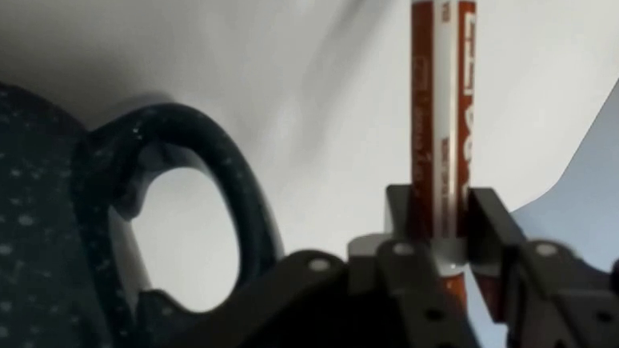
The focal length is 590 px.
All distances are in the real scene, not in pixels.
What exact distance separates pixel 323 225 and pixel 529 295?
0.177 m

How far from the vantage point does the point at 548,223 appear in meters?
1.171

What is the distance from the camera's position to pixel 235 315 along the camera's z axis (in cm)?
10.5

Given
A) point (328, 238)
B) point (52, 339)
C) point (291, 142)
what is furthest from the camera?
point (328, 238)

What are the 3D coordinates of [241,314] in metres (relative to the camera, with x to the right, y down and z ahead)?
(-0.012, 0.025, 0.105)

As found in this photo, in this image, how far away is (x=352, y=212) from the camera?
0.294 meters

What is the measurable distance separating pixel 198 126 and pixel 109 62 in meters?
0.029

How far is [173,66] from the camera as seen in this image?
0.548 feet

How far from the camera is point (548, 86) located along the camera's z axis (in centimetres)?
28.6

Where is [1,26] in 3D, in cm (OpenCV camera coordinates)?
(-7.0, -3.4, 13.6)

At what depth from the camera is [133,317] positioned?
123mm

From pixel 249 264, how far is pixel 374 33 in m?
0.097

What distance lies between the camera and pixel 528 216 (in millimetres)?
1181

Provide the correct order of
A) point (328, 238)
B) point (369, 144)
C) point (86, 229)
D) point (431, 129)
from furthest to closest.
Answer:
point (328, 238) → point (369, 144) → point (431, 129) → point (86, 229)

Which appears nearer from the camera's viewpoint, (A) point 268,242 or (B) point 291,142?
(A) point 268,242

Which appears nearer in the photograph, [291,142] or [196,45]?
[196,45]

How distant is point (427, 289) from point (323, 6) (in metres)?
0.101

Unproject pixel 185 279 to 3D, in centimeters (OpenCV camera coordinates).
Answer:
(-5.5, 4.7, 26.8)

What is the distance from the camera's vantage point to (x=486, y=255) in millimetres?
147

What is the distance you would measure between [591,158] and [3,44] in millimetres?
1290

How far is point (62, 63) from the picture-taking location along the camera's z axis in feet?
0.495

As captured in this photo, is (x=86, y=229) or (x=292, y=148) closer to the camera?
(x=86, y=229)

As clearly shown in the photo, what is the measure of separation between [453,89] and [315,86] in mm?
63
